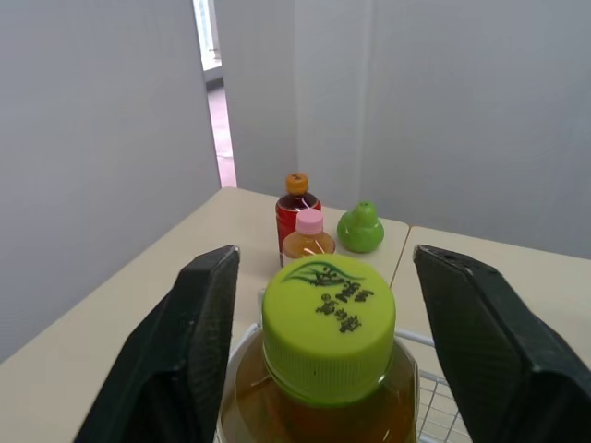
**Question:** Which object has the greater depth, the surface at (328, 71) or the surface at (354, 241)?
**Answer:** The surface at (328, 71)

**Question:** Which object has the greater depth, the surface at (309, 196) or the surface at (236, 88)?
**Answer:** The surface at (236, 88)

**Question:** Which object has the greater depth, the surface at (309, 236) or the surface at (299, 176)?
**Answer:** The surface at (299, 176)

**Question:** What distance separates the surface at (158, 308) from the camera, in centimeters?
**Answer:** Approx. 7.1 centimeters

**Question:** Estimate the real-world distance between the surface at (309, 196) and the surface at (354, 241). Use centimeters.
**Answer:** Approx. 12.2 centimeters

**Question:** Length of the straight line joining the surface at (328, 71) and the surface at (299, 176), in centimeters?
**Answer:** Approx. 48.6 centimeters

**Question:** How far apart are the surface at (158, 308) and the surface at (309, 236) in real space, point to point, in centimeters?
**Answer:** Approx. 34.0 centimeters

